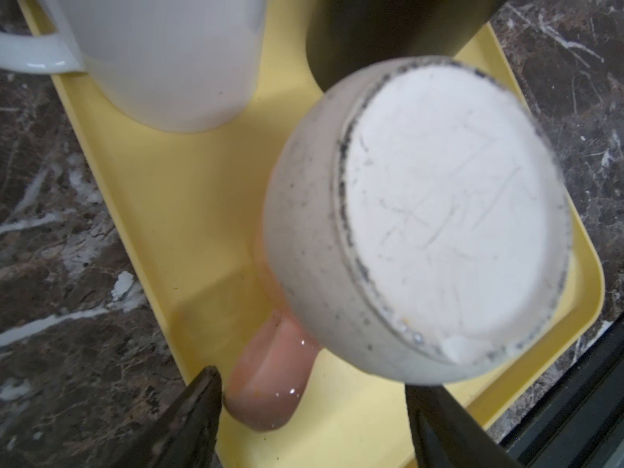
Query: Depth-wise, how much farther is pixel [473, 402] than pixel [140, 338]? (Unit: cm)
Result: 3.7 centimeters.
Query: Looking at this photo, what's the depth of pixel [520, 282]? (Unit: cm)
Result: 6.1 centimeters.
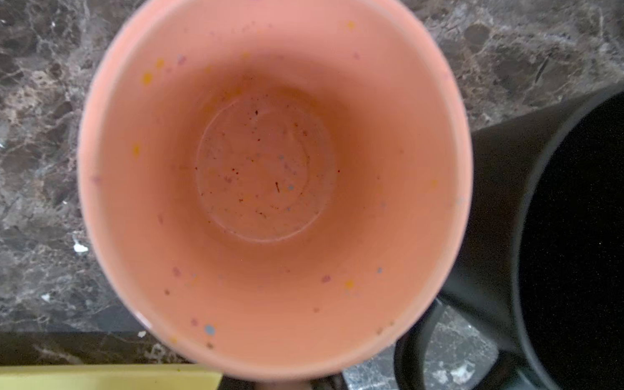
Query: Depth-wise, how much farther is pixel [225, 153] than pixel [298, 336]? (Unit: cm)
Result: 5.1 centimeters.
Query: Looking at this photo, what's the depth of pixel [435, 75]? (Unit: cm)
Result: 7.0 centimeters.
